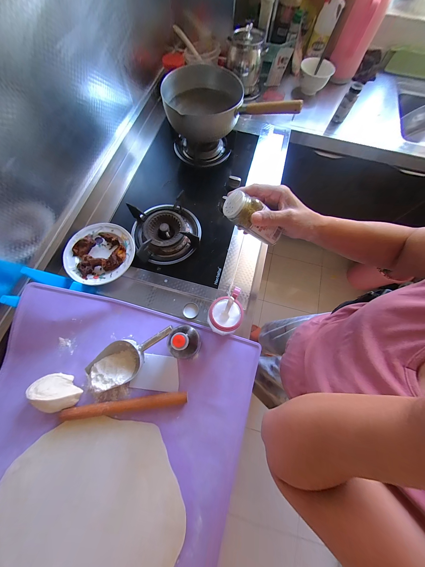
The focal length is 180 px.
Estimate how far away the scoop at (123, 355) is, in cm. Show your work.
Opposite edges: (103, 392), (170, 325)
Actual size ≈ 23.1 cm
Size in pixels = √((170 - 103)² + (392 - 325)²) = 95 px
Depth = focal length × actual size / size in pixels = 180 × 23.1 / 95 = 43.8 cm
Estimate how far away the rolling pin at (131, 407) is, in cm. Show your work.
Opposite edges: (58, 417), (187, 397)
Actual size ≈ 30.3 cm
Size in pixels = √((187 - 58)² + (417 - 397)²) = 131 px
Depth = focal length × actual size / size in pixels = 180 × 30.3 / 131 = 41.6 cm
